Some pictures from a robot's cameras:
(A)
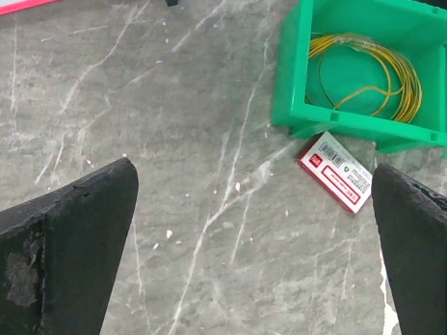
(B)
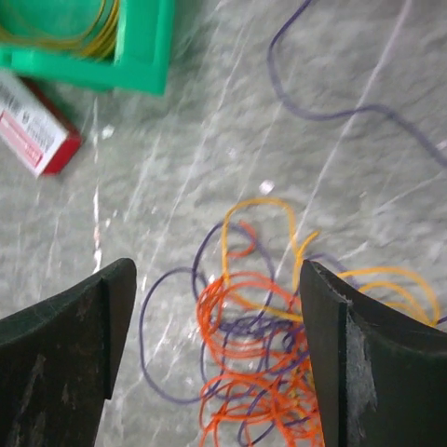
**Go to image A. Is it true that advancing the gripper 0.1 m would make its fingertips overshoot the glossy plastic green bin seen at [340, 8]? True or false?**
false

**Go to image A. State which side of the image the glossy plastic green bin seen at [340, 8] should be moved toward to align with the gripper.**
left

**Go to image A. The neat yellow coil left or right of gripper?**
right

